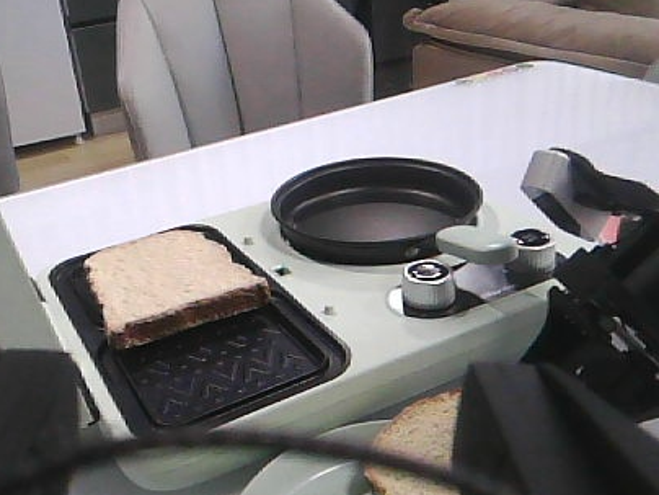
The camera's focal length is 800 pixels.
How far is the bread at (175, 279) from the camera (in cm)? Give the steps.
Actual size: about 9.6 cm
Edge pixels: (100, 303), (234, 261)
Size in pixels = sqrt((234 - 100)^2 + (303 - 261)^2) = 140 px
Distance = focal length * actual size / size in pixels = 800 * 9.6 / 140 = 54.9 cm
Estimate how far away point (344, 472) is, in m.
0.456
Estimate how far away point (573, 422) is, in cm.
9.4
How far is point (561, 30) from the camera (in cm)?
169.5
